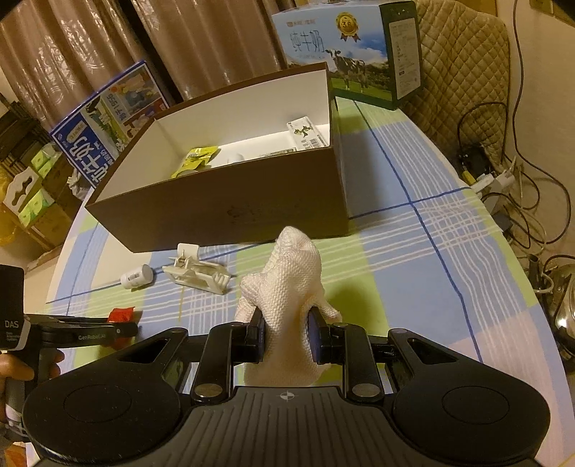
Query: Identify the one closer to the camera: the spot at (70, 335) or the spot at (197, 141).
Result: the spot at (70, 335)
Query: Identify the one closer to the camera: the spot at (268, 306) or the spot at (337, 332).
Result: the spot at (337, 332)
Query: Identify the one closer to the camera: the spot at (413, 428) or the spot at (312, 367).
Result: the spot at (413, 428)
Query: How far away does the spot at (253, 75) sit from the point where this was shot? In meters, please. No need to be exact.
Result: about 1.31 meters
